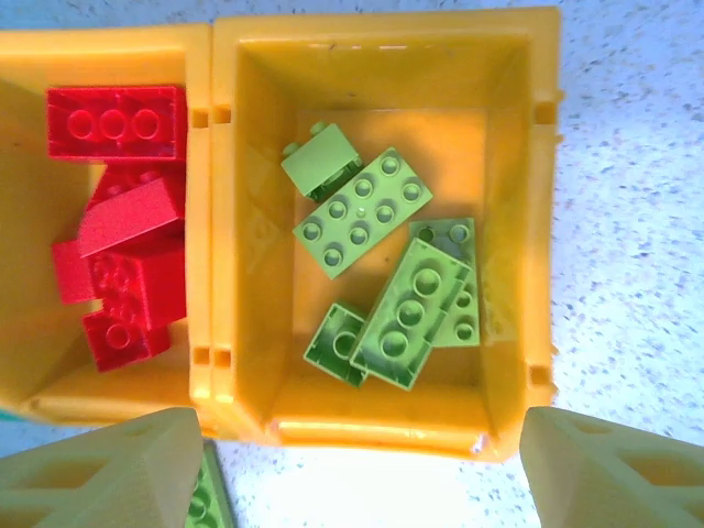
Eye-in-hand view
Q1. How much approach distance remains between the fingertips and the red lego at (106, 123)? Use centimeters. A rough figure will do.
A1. About 13cm along the axis.

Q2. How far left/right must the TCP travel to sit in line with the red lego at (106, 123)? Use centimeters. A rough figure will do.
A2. It comes to 11cm left.

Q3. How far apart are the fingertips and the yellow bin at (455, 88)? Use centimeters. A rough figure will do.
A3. The yellow bin at (455, 88) is 15cm away.

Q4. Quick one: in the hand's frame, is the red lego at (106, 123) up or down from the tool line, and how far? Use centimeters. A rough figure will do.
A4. You'd move 5cm up.

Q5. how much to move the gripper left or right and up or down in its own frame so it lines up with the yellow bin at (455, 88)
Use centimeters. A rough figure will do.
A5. Move 4cm right and 6cm up.

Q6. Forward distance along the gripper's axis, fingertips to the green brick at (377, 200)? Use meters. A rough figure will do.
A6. Around 0.13m to go.

